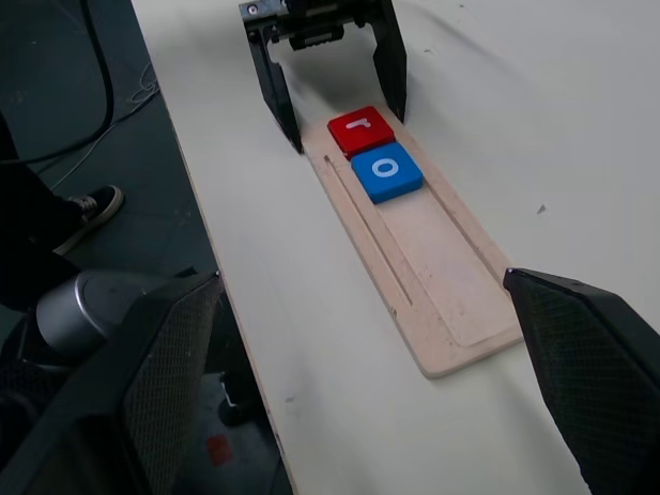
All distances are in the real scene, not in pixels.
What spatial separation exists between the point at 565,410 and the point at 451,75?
0.25 meters

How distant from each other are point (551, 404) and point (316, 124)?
22.1 centimetres

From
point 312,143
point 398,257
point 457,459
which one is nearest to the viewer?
point 457,459

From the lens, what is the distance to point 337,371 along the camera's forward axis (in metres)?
0.19

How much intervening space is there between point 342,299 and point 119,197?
128.9cm

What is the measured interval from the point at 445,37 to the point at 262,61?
0.14 metres

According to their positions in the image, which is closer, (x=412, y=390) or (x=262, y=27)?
(x=412, y=390)

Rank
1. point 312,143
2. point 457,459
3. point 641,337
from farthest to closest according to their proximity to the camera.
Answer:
point 312,143 → point 457,459 → point 641,337

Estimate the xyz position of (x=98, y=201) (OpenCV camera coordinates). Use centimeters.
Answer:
(-71.1, -14.2, 127.9)

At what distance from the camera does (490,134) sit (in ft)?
0.82

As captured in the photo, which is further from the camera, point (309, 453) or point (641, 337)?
point (309, 453)

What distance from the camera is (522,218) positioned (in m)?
0.21

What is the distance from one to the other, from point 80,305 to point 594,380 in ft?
1.12

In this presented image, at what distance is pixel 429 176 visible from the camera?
0.23m

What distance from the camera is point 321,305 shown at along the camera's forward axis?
0.669 feet

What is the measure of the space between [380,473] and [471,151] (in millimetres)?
174

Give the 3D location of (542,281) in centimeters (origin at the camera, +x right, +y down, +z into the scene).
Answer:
(4.5, 0.7, 9.0)

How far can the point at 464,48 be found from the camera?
11.69 inches

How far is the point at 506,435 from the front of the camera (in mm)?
163

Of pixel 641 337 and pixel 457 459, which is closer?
pixel 641 337

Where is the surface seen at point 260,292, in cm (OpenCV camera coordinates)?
(-3.5, 2.3, 21.3)

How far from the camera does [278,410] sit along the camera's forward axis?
0.18 metres

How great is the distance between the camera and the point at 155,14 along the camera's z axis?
1.265ft
